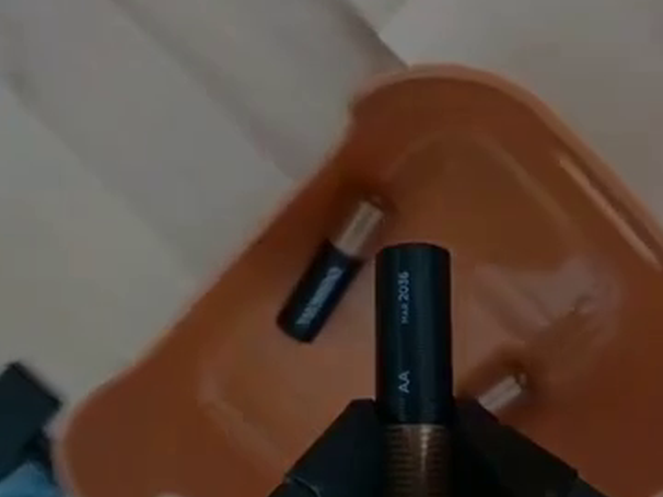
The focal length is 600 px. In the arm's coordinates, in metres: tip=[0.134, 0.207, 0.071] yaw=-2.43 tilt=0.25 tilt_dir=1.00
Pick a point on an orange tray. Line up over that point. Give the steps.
Orange tray: pixel (630, 354)
Where the gripper would land: (416, 421)
Offset right in the image ≈ 0.051 m
Offset up in the image ≈ -0.015 m (measured in the arm's xy plane; from this camera angle, the point appears above the landing spot)
Image right, in the arm's axes = (cos(yaw), sin(yaw)) = (cos(-2.43), sin(-2.43)) = (-0.757, -0.653)
Image up, in the arm's axes = (-sin(yaw), cos(yaw)) = (0.653, -0.757)
Move = offset right × image right + offset up × image up = 0.051 × (-0.757, -0.653) + (-0.015) × (0.653, -0.757) = (-0.048, -0.022) m
Target = tip + move = (0.134, 0.207) + (-0.048, -0.022) = (0.086, 0.185) m
Distance to move = √((-0.048)² + (-0.022)²) = 0.053 m
Already lined up (within 0.02 m)? 0.053 ≥ 0.02, so no
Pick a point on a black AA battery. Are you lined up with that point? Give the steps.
Black AA battery: pixel (409, 334)
Where the gripper would land: (416, 421)
Offset right in the image ≈ -0.002 m
Offset up in the image ≈ 0.019 m
Image right, in the arm's axes = (cos(yaw), sin(yaw)) = (cos(-2.43), sin(-2.43)) = (-0.757, -0.653)
Image up, in the arm's axes = (-sin(yaw), cos(yaw)) = (0.653, -0.757)
Move = offset right × image right + offset up × image up = -0.002 × (-0.757, -0.653) + 0.019 × (0.653, -0.757) = (0.014, -0.013) m
Target = tip + move = (0.134, 0.207) + (0.014, -0.013) = (0.148, 0.194) m
Distance to move = √(0.014² + (-0.013)²) = 0.019 m
Lined up (within 0.02 m)? 0.019 < 0.02, so yes
